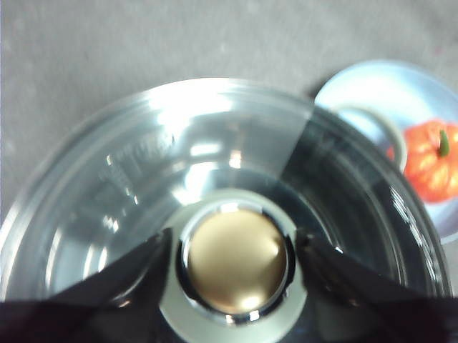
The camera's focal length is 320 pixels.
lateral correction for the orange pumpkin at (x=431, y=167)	Right.
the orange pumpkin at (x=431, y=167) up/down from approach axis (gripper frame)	Down by 35 mm.
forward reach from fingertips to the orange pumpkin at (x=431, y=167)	182 mm.
